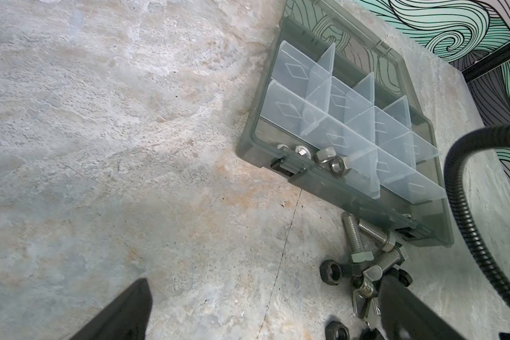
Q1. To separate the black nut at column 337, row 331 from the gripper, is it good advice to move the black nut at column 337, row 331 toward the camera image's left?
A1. No.

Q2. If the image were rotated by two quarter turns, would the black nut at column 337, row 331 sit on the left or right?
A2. Left.

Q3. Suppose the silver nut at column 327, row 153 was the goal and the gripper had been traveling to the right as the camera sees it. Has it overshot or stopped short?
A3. Stopped short.

